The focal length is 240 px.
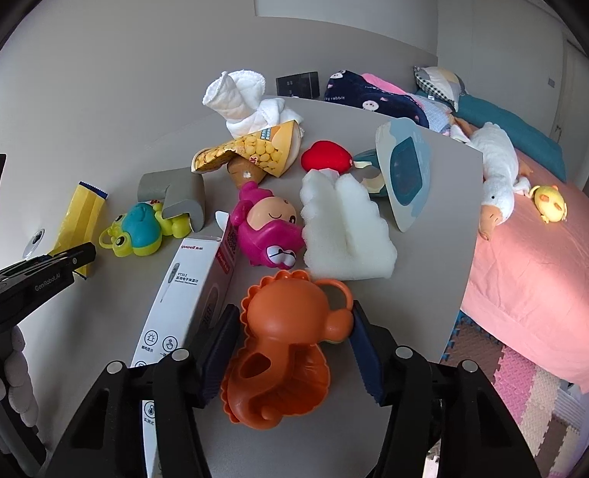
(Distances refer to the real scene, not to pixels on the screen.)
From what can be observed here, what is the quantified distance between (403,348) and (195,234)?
161mm

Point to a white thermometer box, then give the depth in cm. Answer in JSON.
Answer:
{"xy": [192, 298], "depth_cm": 10.5}

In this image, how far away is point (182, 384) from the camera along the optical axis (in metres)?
0.059

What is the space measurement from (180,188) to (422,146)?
0.680 feet

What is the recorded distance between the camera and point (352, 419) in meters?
0.085

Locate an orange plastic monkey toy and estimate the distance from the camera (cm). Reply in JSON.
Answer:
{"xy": [281, 379], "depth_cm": 8.5}

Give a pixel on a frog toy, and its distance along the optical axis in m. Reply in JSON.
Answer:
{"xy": [138, 229], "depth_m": 0.145}

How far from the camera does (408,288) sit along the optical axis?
132 millimetres

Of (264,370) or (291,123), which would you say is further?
(291,123)

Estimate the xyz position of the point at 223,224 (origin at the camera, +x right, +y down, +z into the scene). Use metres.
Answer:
(-0.048, -0.010, 0.154)

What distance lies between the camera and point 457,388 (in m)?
0.053

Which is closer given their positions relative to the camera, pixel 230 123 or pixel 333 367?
pixel 333 367

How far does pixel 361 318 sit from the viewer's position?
0.319 feet

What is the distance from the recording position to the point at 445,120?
796 mm

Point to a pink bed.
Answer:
(530, 267)

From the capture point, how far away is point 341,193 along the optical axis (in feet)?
0.508

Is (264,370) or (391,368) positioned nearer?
(391,368)

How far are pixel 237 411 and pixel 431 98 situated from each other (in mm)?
1945

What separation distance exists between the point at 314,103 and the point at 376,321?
427 millimetres

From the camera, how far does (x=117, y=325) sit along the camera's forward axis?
0.399 ft

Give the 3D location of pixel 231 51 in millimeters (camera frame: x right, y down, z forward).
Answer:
(-131, -400, 368)
